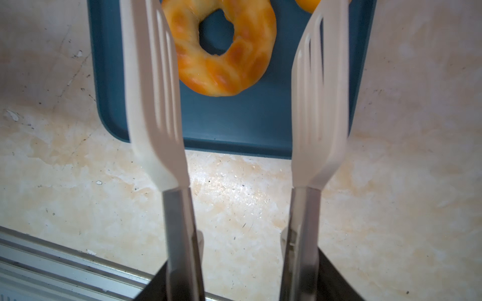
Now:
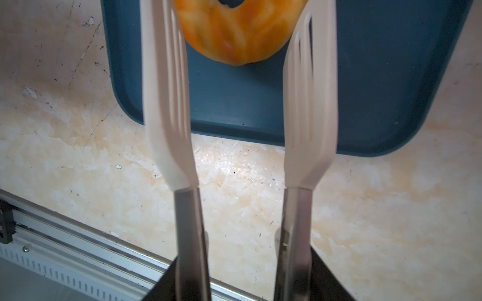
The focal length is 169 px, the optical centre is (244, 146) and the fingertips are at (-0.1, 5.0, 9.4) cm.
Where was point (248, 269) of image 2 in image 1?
[225, 273]
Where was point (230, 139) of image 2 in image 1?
[204, 151]
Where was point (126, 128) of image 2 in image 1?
[108, 146]
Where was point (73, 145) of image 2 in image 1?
[53, 164]
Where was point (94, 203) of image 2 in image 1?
[71, 221]
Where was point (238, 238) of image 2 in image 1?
[214, 244]
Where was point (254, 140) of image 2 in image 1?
[225, 152]
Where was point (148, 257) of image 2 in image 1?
[126, 273]
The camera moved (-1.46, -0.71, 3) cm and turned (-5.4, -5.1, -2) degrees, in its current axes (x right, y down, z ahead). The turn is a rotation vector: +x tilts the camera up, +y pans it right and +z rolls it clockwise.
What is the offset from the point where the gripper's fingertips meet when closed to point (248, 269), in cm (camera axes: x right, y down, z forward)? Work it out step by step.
Match in image 1: (225, 273)
Lens distortion: small
With the camera's turn undone = (225, 273) rotated by (5.4, 5.1, 2) degrees = (237, 248)
Disparity in y = 248 - 269 = -21 px
Pixels from centre = 248 - 146 = 102 px
Depth = (focal length × move down - pixels from centre × move ahead) / disparity = (169 × (-0.71) - 102 × 3) / (-21) = (-119.99 - 306) / (-21) = -425.99 / (-21) = 20.3 cm
Right of the camera ≈ 0.5 cm
Down from the camera ≈ 13.8 cm
Offset = (right, down, depth) - fingertips = (0.5, 13.8, 20.3) - (-0.1, 5.0, 9.4) = (0.6, 8.8, 10.9) cm
Would the fingertips close on that exact spot? no
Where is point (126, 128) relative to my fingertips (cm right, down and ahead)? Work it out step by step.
Match in image 1: (108, 146)
Lens distortion: small
With the camera's turn undone = (108, 146) rotated by (5.4, 5.1, 2) degrees = (131, 126)
Disparity in x = 131 - 126 = 5 px, too small to triangulate
Estimated depth ≈ 18.8 cm
Right of the camera = (x - centre x) × depth / focal length = (126 - 244) × 18.8 / 169 = -13.1 cm
Down from the camera = (y - centre y) × depth / focal length = (128 - 146) × 18.8 / 169 = -2.0 cm
Offset = (right, down, depth) - fingertips = (-13.1, -2.0, 18.8) - (-0.1, 5.0, 9.4) = (-13.0, -7.0, 9.4) cm
Would the fingertips close on that exact spot? no
